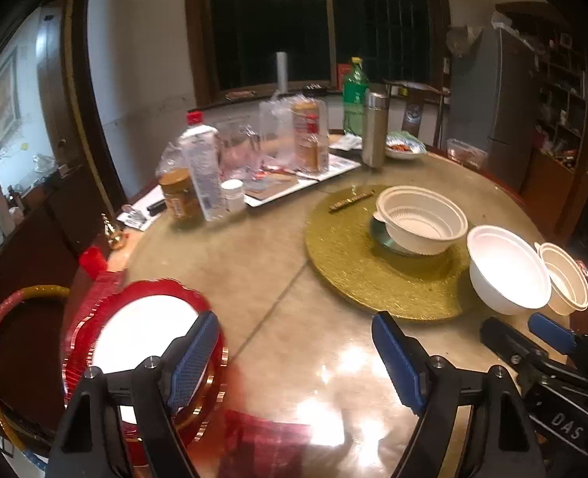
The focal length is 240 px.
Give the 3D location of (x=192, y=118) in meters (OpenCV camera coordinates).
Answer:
(-0.190, -0.229, 0.376)

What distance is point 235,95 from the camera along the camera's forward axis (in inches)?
52.13

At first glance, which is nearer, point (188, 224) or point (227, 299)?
point (227, 299)

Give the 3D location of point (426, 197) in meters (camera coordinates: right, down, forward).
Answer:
(0.227, -0.074, 0.357)

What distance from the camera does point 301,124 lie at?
1.553ft

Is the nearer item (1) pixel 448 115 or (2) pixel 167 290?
(2) pixel 167 290

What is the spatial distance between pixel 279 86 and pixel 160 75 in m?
0.83

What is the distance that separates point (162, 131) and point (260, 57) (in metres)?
0.85

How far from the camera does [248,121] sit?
434mm

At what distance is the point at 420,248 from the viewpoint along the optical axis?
0.940 ft

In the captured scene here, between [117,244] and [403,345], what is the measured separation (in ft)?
1.77

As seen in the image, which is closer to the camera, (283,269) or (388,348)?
(388,348)

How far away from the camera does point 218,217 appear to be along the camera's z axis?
40.9 cm

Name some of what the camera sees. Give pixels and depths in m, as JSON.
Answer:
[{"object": "red-rimmed white plate", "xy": [143, 328], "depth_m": 0.202}, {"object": "round desk", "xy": [259, 266], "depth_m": 0.350}]

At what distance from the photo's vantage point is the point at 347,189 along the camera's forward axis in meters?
0.48

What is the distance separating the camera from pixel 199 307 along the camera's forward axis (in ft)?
0.68

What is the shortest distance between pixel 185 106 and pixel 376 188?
146.1 cm

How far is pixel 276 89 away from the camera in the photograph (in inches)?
54.84
